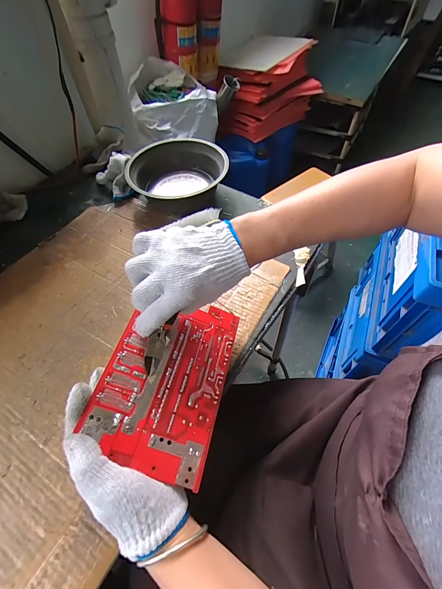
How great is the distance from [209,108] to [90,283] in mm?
826

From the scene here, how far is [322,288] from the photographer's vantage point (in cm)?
136.9

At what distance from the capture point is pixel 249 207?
21.54 inches

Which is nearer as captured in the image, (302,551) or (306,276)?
(302,551)

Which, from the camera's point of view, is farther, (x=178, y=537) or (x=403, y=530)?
(x=178, y=537)

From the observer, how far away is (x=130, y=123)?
0.854 metres

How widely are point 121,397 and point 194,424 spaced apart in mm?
81

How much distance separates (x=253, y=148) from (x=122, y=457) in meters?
1.505

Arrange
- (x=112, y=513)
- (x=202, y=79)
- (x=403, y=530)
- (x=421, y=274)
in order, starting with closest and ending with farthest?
(x=403, y=530)
(x=112, y=513)
(x=421, y=274)
(x=202, y=79)

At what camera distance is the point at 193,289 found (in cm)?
26.4

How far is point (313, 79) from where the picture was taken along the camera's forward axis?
148.5 cm

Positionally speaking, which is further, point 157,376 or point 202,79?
point 202,79

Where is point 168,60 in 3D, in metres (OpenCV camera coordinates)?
(-0.188, -0.835, 0.994)

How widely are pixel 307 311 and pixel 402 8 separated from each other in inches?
72.22

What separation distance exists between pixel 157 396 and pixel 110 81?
81.6 cm

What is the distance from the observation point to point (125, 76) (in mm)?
1043

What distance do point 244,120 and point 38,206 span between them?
1194 millimetres

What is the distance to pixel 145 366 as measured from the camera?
0.301 meters

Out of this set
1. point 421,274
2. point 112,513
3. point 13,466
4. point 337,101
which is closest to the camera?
point 112,513

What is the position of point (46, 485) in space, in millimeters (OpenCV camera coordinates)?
(-185, 203, 296)

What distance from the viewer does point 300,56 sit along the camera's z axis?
4.485 feet

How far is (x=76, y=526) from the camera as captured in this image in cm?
27.6

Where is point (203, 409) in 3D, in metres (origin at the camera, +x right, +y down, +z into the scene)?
(-0.019, 0.125, 0.304)
